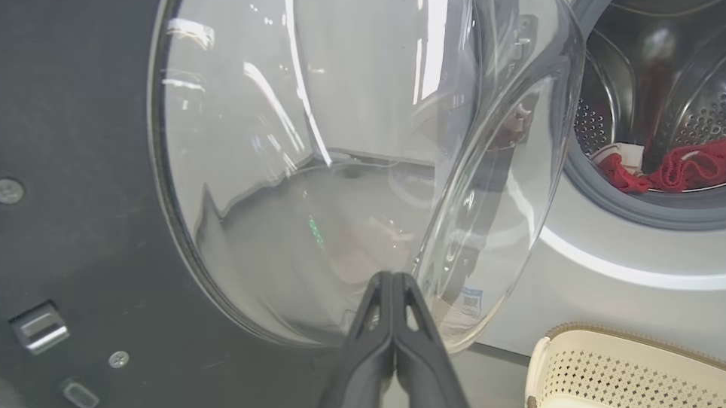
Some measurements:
Between pixel (706, 44) and pixel (643, 234), which is further from where the shot was taken?
A) pixel (706, 44)
B) pixel (643, 234)

A

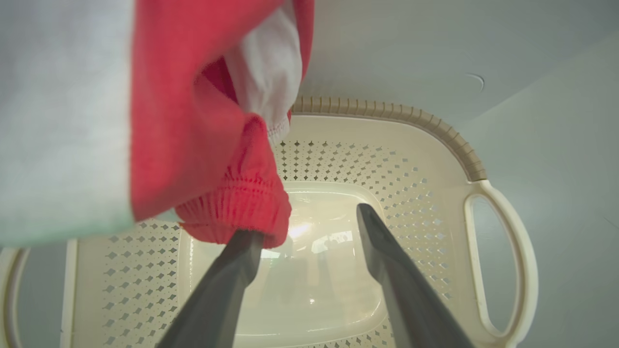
Between pixel (349, 218) and pixel (488, 281), which is further from where the shot was taken?
A) pixel (349, 218)
B) pixel (488, 281)

B

